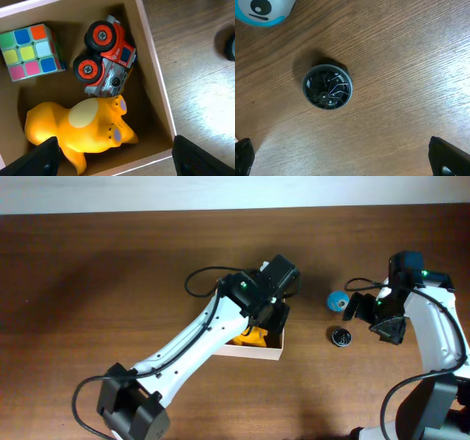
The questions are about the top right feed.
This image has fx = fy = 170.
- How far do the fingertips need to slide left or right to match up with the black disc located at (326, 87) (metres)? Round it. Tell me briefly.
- 0.01 m to the left, roughly.
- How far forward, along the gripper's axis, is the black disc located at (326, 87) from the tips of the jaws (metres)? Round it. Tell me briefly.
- Estimated 0.08 m.
